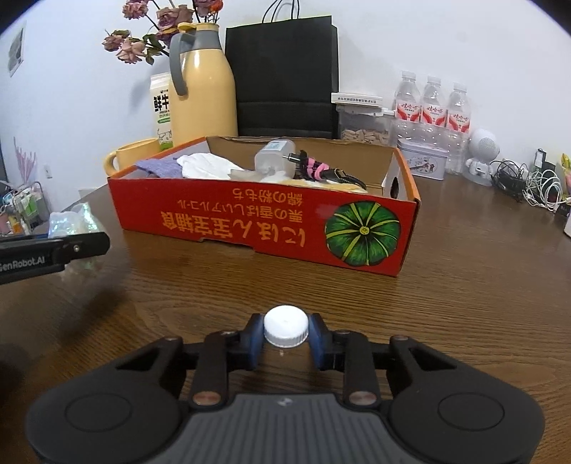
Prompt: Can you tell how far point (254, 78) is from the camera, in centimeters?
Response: Point (254, 78) is at a depth of 48.6 centimeters.

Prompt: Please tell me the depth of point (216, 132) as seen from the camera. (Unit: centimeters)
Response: Measured from the camera, point (216, 132) is 45.2 centimeters away.

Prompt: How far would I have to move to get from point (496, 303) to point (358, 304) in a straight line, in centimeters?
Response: Taking depth into account, point (496, 303) and point (358, 304) are 13.6 centimeters apart.

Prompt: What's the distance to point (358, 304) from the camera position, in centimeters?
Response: The z-distance from the camera to point (358, 304) is 19.1 centimeters.

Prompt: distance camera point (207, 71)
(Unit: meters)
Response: The distance between the lens and point (207, 71) is 0.383 meters.

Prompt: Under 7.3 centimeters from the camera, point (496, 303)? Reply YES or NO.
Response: NO

